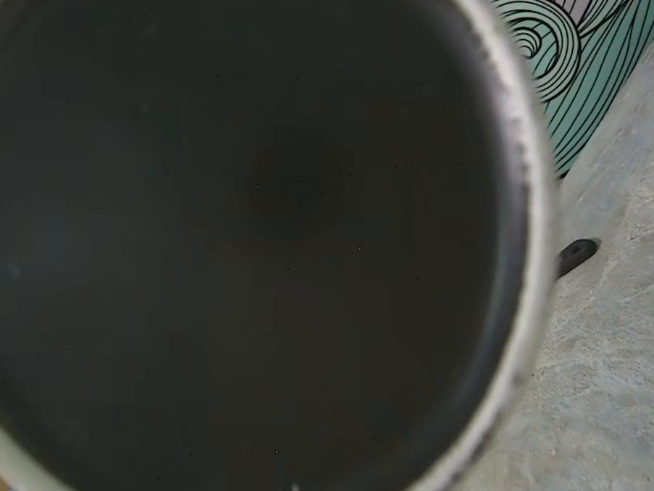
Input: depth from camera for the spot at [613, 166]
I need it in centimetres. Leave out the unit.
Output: 57.7
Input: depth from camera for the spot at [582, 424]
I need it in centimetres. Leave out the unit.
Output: 46.9
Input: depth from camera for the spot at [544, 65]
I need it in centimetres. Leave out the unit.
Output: 65.3
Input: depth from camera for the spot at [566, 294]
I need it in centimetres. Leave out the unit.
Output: 55.0
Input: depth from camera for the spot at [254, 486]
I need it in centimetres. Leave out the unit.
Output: 6.4
